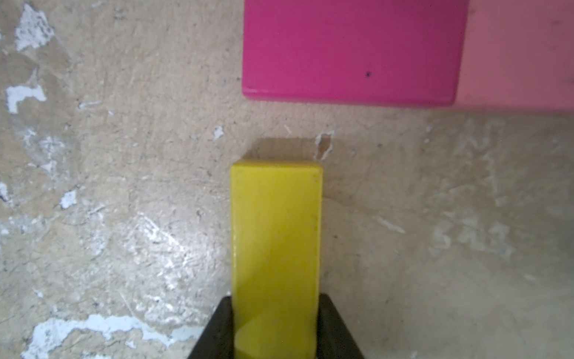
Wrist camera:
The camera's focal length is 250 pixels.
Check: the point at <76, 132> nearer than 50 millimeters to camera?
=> no
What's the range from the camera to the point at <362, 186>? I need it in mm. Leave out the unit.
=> 92
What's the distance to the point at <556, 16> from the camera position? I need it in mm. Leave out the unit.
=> 68
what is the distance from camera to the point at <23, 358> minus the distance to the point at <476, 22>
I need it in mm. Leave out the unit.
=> 38
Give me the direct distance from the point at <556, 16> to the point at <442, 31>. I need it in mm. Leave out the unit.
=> 29
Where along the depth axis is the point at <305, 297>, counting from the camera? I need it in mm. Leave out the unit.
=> 82
